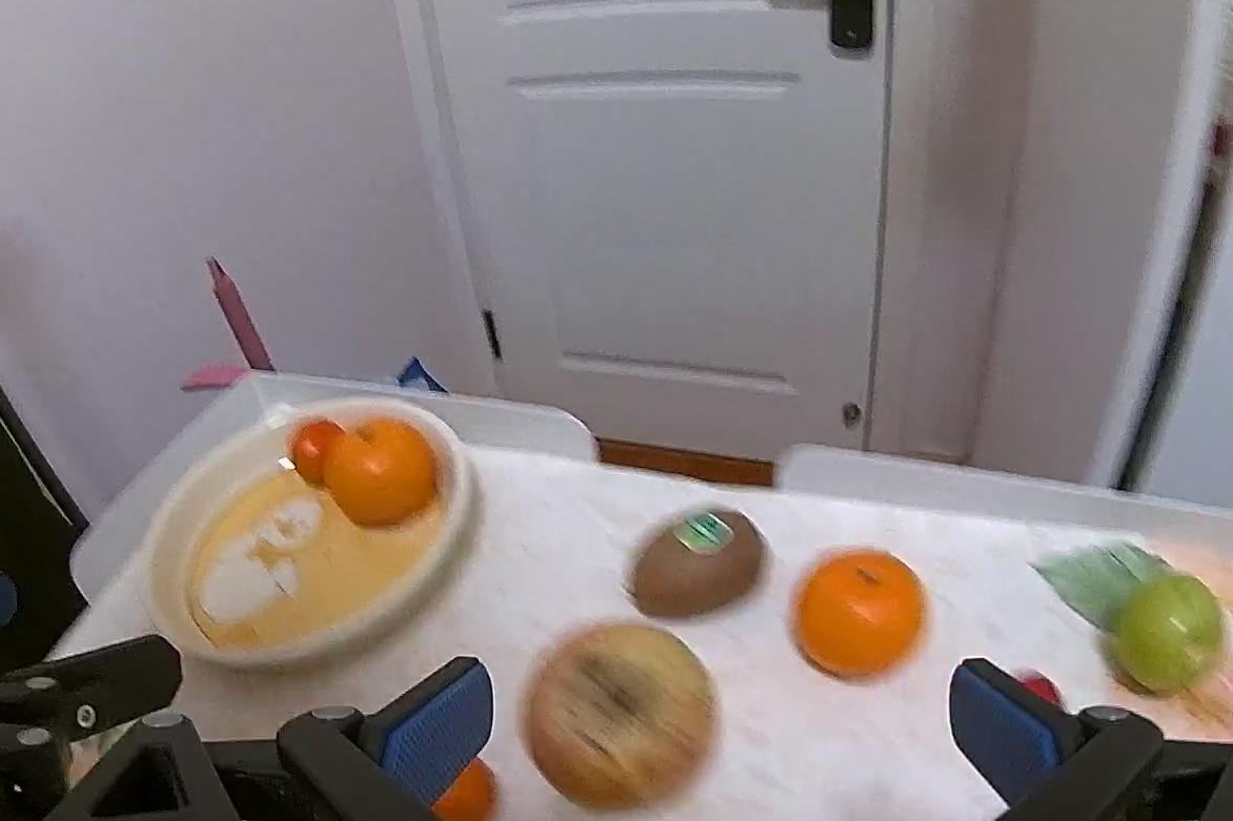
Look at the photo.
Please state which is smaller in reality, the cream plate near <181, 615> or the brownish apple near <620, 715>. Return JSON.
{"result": "brownish apple"}

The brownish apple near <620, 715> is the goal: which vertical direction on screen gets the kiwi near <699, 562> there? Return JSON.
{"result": "down"}

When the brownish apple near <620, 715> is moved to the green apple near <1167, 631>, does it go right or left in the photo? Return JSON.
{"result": "right"}

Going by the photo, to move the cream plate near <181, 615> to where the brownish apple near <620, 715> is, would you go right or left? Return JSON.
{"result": "right"}

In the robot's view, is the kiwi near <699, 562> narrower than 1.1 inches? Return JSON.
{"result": false}

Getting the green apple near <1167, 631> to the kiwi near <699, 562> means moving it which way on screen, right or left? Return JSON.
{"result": "left"}

